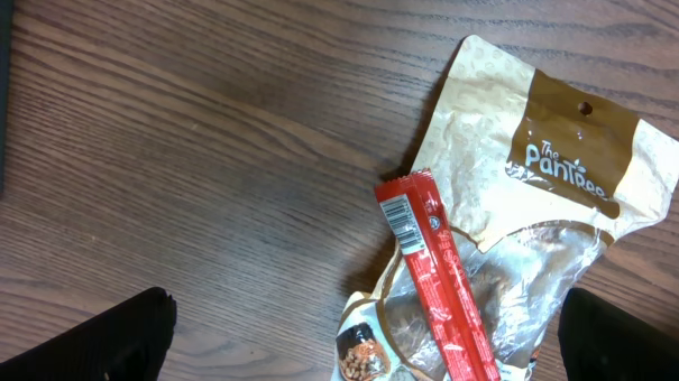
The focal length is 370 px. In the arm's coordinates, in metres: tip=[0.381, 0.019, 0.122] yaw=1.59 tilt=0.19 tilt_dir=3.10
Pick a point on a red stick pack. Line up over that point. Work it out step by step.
Red stick pack: pixel (407, 196)
Going straight down, the gripper lands at: (356, 179)
Offset right in the image ≈ 0.028 m
Offset up in the image ≈ -0.004 m
Image right, in the arm's axes = (cos(yaw), sin(yaw)) = (cos(1.59), sin(1.59)) = (-0.019, 1.000)
Image up, in the arm's axes = (-sin(yaw), cos(yaw)) = (-1.000, -0.019)
Move = offset right × image right + offset up × image up = 0.028 × (-0.019, 1.000) + (-0.004) × (-1.000, -0.019) = (0.003, 0.028) m
New position = tip + move = (0.381, 0.019) + (0.003, 0.028) = (0.384, 0.047) m
Length of the move = √(0.003² + 0.028²) = 0.028 m
Lined up before moving (within 0.02 m)? 0.028 ≥ 0.02, so no
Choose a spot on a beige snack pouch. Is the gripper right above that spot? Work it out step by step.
Beige snack pouch: pixel (557, 169)
Going straight down, the gripper lands at: (356, 179)
Offset right in the image ≈ 0.106 m
Offset up in the image ≈ 0.013 m
Image right, in the arm's axes = (cos(yaw), sin(yaw)) = (cos(1.59), sin(1.59)) = (-0.019, 1.000)
Image up, in the arm's axes = (-sin(yaw), cos(yaw)) = (-1.000, -0.019)
Move = offset right × image right + offset up × image up = 0.106 × (-0.019, 1.000) + 0.013 × (-1.000, -0.019) = (-0.015, 0.106) m
New position = tip + move = (0.381, 0.019) + (-0.015, 0.106) = (0.366, 0.125) m
Length of the move = √((-0.015)² + 0.106²) = 0.107 m
Lined up (within 0.02 m)? 0.107 ≥ 0.02, so no
